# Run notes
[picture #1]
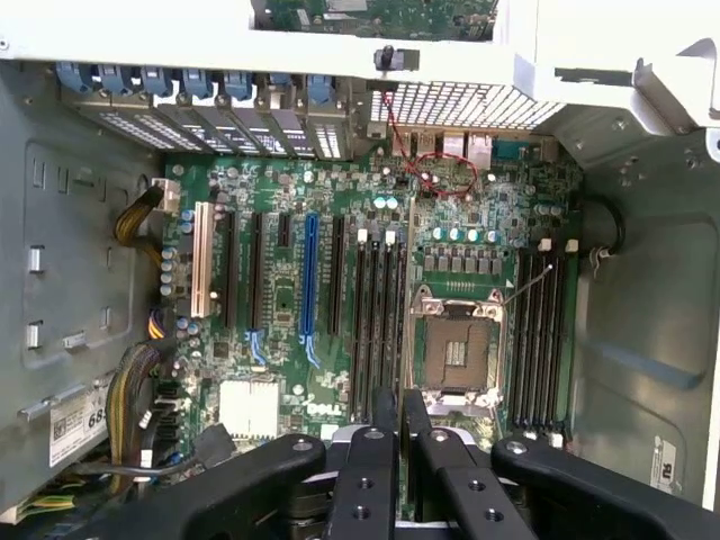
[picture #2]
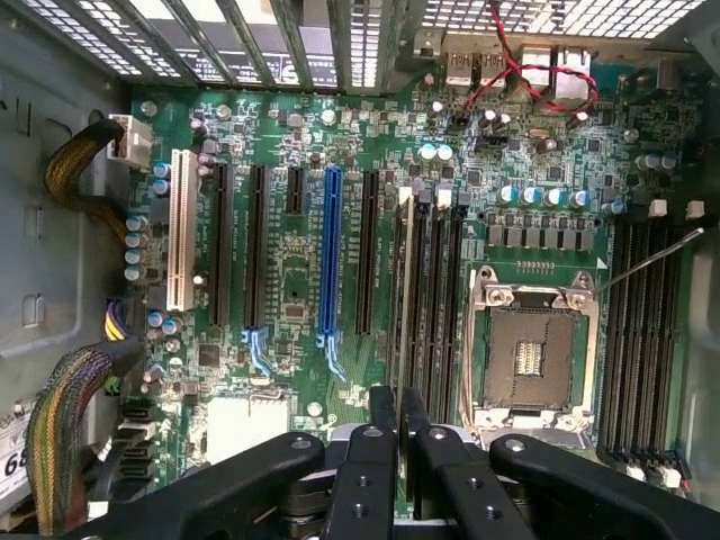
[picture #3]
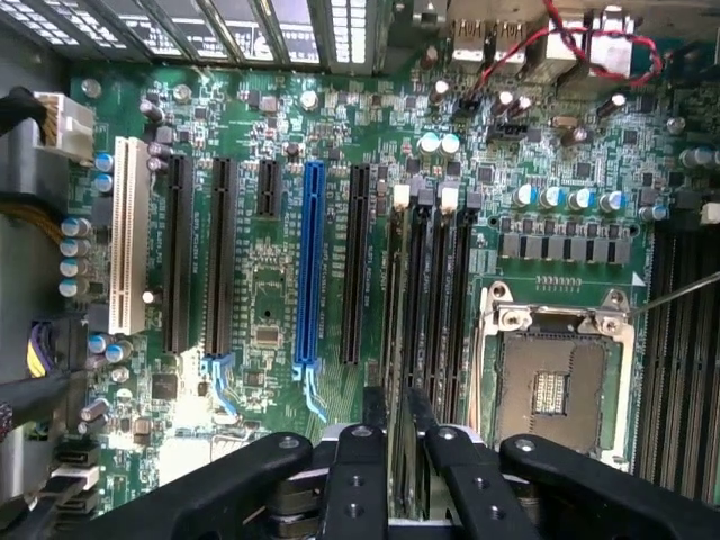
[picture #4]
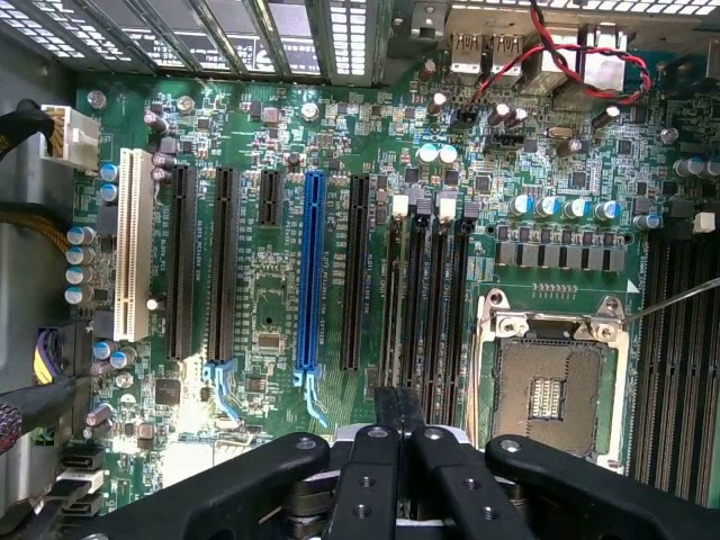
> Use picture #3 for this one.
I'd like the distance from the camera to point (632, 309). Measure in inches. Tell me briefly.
Close to 8.0 inches.
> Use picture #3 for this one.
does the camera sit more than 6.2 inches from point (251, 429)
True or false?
true
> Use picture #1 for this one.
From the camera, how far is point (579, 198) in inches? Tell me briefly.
The depth is 13.3 inches.
